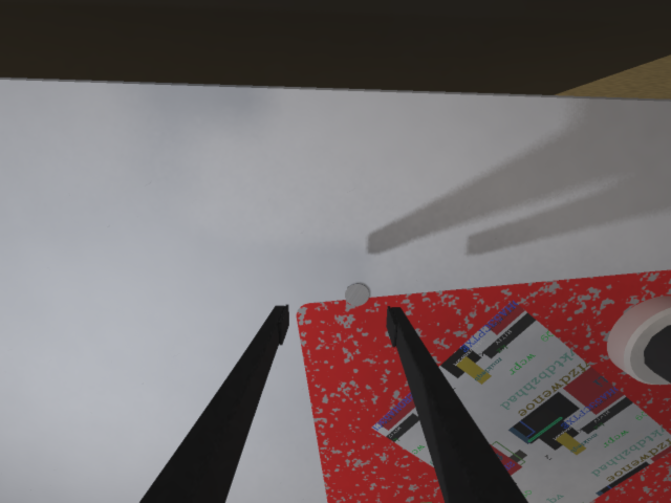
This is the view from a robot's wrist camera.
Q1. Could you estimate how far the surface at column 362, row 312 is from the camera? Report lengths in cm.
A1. 26.8 centimeters

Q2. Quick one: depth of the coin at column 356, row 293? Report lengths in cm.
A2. 26.0 centimeters

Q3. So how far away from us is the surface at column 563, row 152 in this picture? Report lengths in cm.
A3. 22.3 centimeters

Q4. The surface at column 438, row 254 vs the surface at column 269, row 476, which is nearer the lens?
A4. the surface at column 438, row 254

